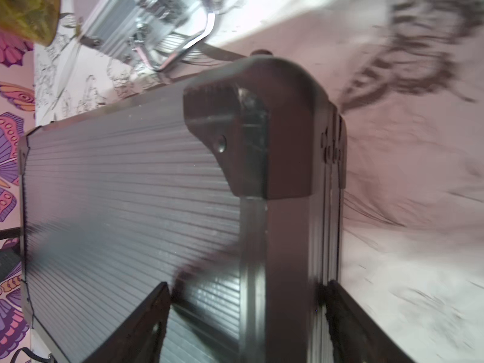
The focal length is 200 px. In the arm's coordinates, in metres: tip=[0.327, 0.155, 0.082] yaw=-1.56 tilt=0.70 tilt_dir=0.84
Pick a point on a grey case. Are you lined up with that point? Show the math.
Grey case: pixel (184, 187)
Spot straight below the gripper: (248, 294)
Error right in the picture ≈ -0.021 m
Error up in the picture ≈ 0.047 m
Picture right, in the arm's axes = (cos(yaw), sin(yaw)) = (cos(-1.56), sin(-1.56)) = (0.011, -1.000)
Picture up, in the arm's axes = (-sin(yaw), cos(yaw)) = (1.000, 0.011)
Move = error right × picture right + error up × picture up = -0.021 × (0.011, -1.000) + 0.047 × (1.000, 0.011) = (0.047, 0.022) m
Target = tip + move = (0.327, 0.155) + (0.047, 0.022) = (0.374, 0.177) m
Distance to move = √(0.047² + 0.022²) = 0.052 m
Lined up (within 0.02 m)? 0.052 ≥ 0.02, so no
